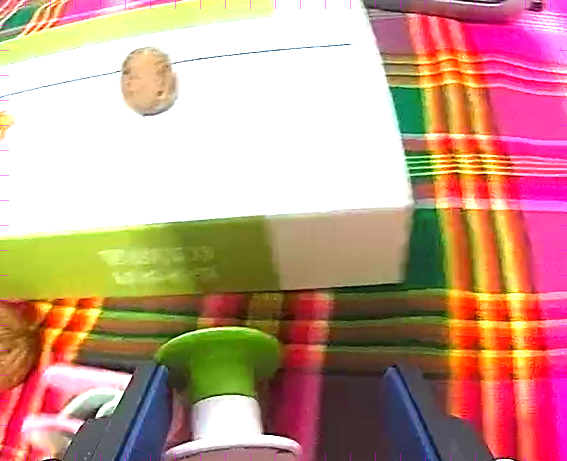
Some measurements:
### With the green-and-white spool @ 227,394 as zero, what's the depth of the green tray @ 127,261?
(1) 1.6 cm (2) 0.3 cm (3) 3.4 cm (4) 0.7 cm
(3)

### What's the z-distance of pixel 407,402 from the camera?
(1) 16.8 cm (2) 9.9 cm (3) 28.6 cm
(2)

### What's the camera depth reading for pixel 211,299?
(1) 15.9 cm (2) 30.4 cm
(1)

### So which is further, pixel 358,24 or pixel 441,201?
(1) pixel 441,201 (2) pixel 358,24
(2)

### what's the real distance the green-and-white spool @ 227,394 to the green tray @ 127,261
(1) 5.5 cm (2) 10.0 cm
(1)

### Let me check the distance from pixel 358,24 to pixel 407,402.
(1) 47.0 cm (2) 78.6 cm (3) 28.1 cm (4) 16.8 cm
(4)

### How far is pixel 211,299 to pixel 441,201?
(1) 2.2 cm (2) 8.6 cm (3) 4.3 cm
(2)

